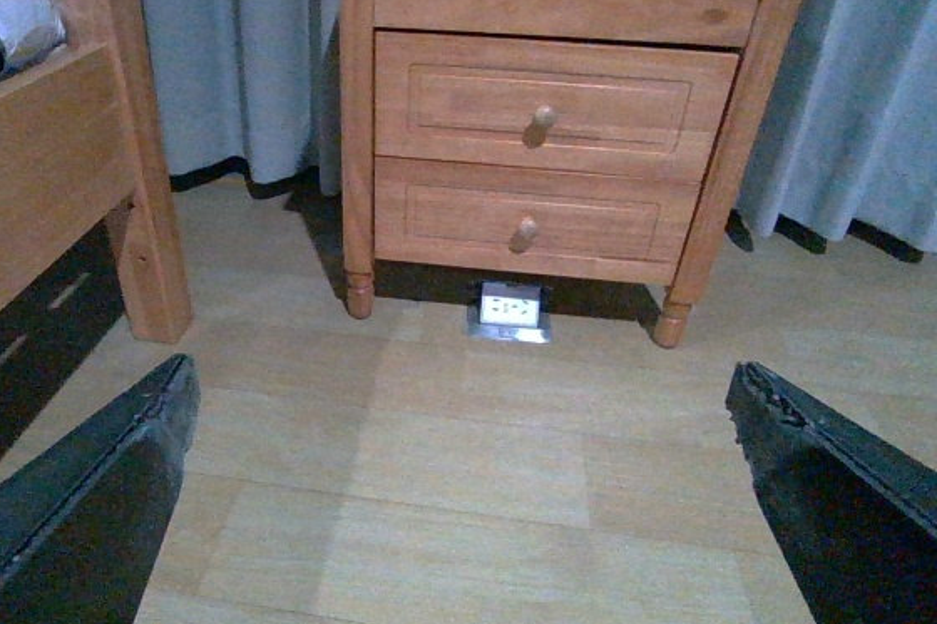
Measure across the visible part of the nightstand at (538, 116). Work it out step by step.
True span: about 43.5 cm
Edges: (342, 97), (754, 137)
Span in pixels = sqrt((754 - 342)^2 + (137 - 97)^2) = 414 px
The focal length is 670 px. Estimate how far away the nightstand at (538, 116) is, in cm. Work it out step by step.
Depth = focal length * true span / span in pixels = 670 * 43.5 / 414 = 70.4 cm
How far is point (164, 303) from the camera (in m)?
0.815
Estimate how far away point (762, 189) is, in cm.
104.6
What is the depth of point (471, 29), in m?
0.670
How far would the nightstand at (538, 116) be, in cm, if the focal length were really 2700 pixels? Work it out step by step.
Depth = focal length * true span / span in pixels = 2700 * 43.5 / 414 = 283.7 cm
